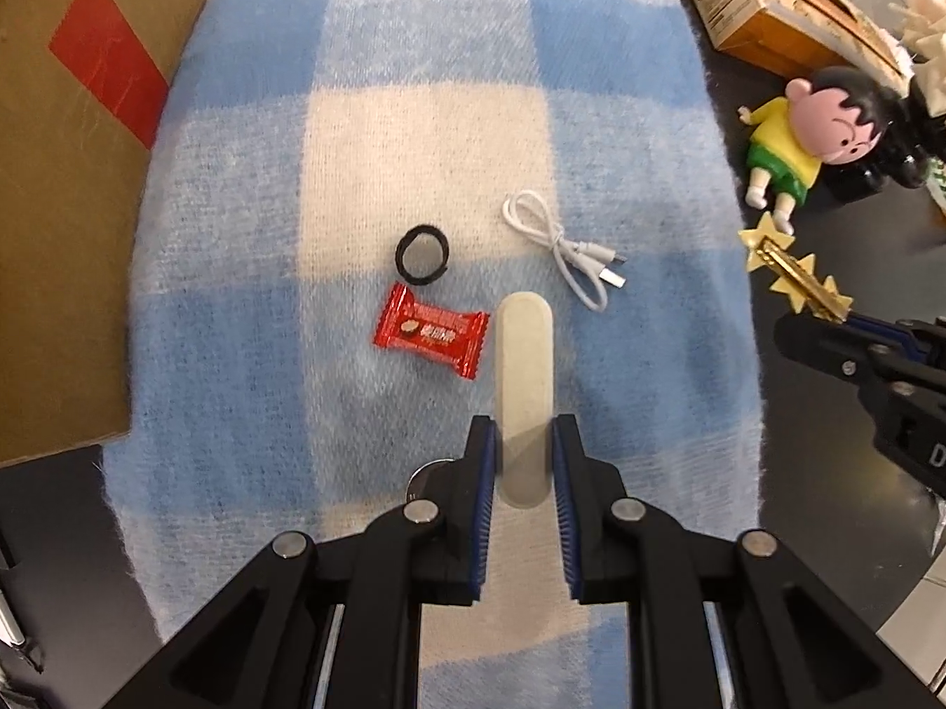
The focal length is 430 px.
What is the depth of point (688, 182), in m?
0.243
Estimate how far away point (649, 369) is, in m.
0.221
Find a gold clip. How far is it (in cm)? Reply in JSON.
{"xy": [767, 244], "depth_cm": 13.7}
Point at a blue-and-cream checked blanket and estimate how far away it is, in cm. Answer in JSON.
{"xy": [386, 73], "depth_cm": 19.7}
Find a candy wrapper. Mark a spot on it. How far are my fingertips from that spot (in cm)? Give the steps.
Where the fingertips would meet: at (521, 428), depth: about 13.1 cm
Candy wrapper: at (444, 336), depth: about 18.1 cm
Forward = object depth - fingertip depth = 18.1 - 13.1 = 5.0 cm
Right of the fingertips: about -3.3 cm
Down from the fingertips: about -2.6 cm
Straight-line distance = sqrt(forward^2 + right^2 + down^2) = sqrt(5.0^2 + (-3.3)^2 + (-2.6)^2) = 6.5 cm
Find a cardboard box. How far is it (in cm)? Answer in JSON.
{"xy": [767, 10], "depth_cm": 22.3}
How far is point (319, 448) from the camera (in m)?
0.171
